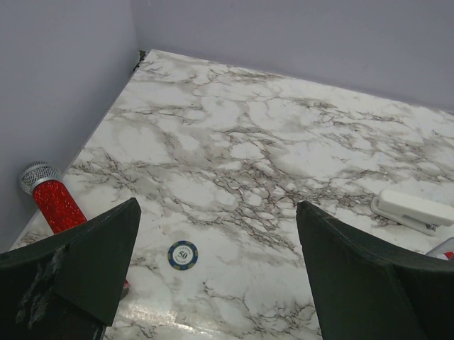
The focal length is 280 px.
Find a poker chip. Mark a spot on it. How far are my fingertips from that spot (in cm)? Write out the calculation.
Where the fingertips would meet: pixel (217, 208), depth ≈ 14.9 cm
Poker chip: pixel (183, 253), depth ≈ 37.1 cm
Ahead = object depth - fingertip depth = 37.1 - 14.9 = 22.2 cm
Right of the fingertips ≈ -5.5 cm
Down from the fingertips ≈ 8.8 cm
Straight-line distance = sqrt(ahead^2 + right^2 + down^2) = sqrt(22.2^2 + (-5.5)^2 + 8.8^2) = 24.5 cm
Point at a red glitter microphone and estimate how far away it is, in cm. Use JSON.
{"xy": [40, 180], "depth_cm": 36.8}
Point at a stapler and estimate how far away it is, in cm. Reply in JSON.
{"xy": [420, 214], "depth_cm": 40.1}
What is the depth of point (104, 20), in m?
0.505
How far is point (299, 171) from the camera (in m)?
0.474
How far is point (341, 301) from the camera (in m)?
0.092
